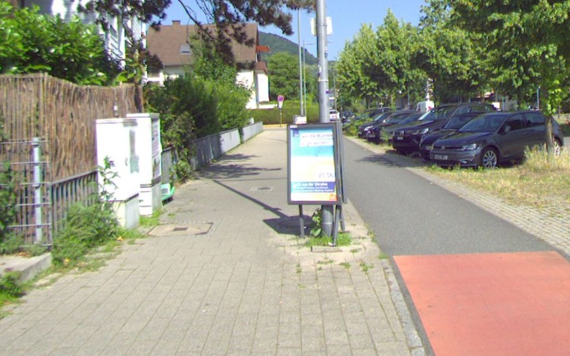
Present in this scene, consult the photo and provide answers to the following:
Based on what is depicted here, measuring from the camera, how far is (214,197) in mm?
10786

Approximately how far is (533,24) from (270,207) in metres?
6.91

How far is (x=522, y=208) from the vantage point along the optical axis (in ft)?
29.2

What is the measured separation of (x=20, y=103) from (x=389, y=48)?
2905 cm

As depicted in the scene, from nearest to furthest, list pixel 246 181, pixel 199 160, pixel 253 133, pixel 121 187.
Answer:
1. pixel 121 187
2. pixel 246 181
3. pixel 199 160
4. pixel 253 133

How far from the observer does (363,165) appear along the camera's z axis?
1665 centimetres

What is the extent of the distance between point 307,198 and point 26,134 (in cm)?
301

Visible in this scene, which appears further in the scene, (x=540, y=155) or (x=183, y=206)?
(x=540, y=155)

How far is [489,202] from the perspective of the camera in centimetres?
955

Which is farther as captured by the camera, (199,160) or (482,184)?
(199,160)

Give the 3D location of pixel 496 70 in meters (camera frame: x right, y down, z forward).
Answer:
(12.43, -6.02, 33.93)

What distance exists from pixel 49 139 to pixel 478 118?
12633mm

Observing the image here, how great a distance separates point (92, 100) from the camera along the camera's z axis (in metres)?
7.91

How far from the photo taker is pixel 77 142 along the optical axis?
726 cm

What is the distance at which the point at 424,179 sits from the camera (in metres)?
12.9

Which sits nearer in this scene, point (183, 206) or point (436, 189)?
point (183, 206)

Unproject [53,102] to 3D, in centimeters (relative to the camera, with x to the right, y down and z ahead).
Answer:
(-237, -77, 657)

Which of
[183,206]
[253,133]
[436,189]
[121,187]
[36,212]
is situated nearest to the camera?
[36,212]

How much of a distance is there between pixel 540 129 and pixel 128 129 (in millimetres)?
11651

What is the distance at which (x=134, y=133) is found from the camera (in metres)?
8.19

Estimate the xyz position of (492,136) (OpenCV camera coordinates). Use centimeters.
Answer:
(530, -99, 1490)

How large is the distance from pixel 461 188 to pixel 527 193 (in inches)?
53.3

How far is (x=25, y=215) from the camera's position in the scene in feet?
21.4
